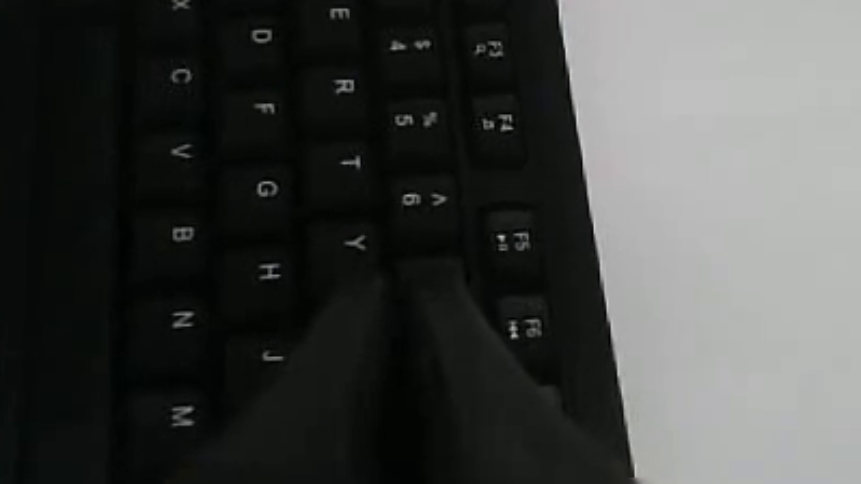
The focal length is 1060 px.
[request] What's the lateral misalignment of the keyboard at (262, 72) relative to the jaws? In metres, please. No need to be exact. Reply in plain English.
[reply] Around 0.03 m to the left.
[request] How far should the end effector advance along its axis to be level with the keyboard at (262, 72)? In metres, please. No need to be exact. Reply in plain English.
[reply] Approx. 0.14 m.
